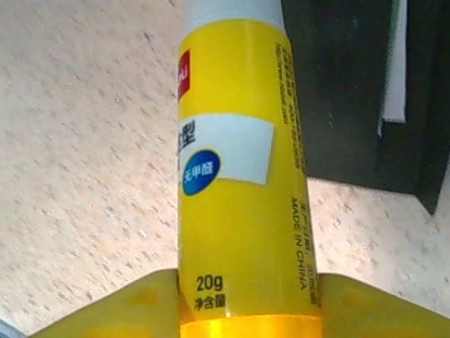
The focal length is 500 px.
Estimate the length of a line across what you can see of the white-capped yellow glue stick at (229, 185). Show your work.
Physical size ~ 2.3 cm
Edge pixels: (179, 187), (305, 183)
Apparent size = sqrt((305 - 179)**2 + (187 - 183)**2) = 126 px
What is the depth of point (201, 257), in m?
0.079
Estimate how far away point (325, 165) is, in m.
0.258
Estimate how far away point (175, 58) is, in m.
0.290
